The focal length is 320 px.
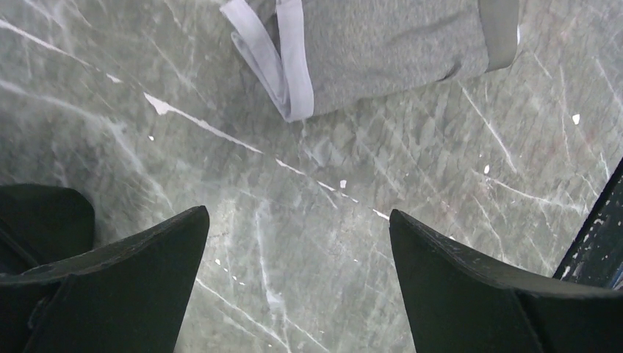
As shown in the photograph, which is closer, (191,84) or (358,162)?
(191,84)

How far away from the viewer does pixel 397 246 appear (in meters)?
0.14

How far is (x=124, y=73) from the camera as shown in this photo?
240 mm

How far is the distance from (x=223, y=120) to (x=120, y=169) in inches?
3.54

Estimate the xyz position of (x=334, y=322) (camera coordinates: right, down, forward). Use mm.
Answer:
(23, 137, 300)

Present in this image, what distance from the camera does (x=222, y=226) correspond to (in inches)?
10.62

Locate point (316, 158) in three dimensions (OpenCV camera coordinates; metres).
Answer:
(0.005, -0.017, 0.274)

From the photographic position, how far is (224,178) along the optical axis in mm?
264

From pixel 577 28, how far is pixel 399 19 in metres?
0.19

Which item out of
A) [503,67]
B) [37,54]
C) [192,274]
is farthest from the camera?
[503,67]

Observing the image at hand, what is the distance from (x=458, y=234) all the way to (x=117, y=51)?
0.34 meters

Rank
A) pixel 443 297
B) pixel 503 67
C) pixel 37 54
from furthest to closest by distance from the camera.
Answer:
pixel 503 67, pixel 37 54, pixel 443 297

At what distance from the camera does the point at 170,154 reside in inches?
10.01

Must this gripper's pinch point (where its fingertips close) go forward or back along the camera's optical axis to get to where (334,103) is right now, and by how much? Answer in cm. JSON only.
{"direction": "forward", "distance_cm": 10.1}

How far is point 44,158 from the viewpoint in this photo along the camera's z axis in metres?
0.24

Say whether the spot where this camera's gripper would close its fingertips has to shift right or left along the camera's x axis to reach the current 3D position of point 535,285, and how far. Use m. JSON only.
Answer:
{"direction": "right", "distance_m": 0.052}

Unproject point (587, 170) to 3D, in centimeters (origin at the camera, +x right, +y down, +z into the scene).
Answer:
(28.4, -0.8, 32.1)

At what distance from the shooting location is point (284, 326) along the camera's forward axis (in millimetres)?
292

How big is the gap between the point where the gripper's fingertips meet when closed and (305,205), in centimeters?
13.0

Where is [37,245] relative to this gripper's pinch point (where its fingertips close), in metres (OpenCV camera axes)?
(-0.131, 0.016, 0.008)

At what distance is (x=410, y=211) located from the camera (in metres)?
0.30

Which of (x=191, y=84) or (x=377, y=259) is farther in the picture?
(x=377, y=259)

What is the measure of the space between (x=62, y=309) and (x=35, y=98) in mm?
246

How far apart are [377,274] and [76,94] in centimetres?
29.3

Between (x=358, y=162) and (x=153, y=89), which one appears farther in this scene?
(x=358, y=162)

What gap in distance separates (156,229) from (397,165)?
22.3cm

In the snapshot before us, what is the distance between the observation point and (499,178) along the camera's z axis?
30.6cm
